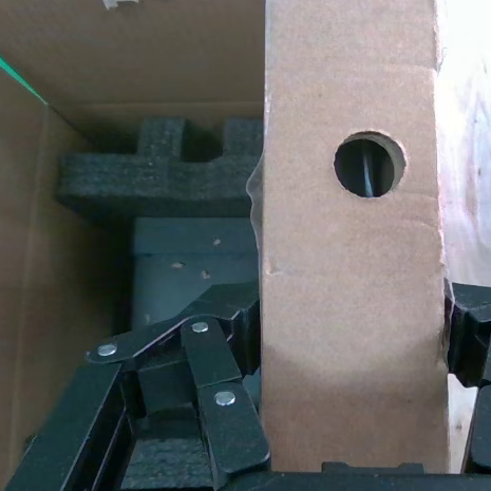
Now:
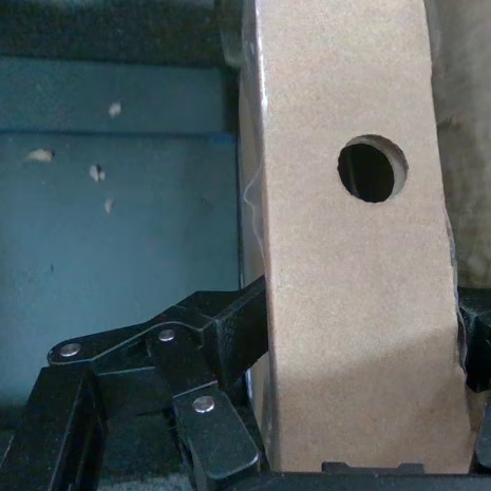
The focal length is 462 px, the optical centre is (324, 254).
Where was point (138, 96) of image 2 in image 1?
[229, 234]
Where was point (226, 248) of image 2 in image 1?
hidden
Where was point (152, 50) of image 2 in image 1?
[237, 211]
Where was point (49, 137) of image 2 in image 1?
[182, 256]
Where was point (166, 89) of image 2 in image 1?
[243, 229]
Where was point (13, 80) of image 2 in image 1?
[167, 228]
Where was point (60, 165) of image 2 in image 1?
[187, 270]
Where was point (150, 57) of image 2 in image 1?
[236, 214]
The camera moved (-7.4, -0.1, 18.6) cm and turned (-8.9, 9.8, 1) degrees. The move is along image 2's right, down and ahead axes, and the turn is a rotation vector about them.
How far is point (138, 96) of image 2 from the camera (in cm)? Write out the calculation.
Same point in image 1: (229, 234)
Lens distortion: small
Without the rotation = (229, 234) rotated by (8.9, -9.8, -1) degrees = (139, 160)
Shift in y = 160 - 96 = 64 px
Pixels from centre = 160 - 254 = -94 px
Depth = (focal length × move down - pixels from centre × move ahead) / shift = (462 × (-0.1) - (-94) × 18.6) / 64 = (-46.2 - (-1748.4)) / 64 = 1702.2 / 64 = 26.6 cm
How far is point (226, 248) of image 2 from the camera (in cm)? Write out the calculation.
Same point in image 1: hidden, so can't triangulate
Depth by eye ≈ 28.1 cm
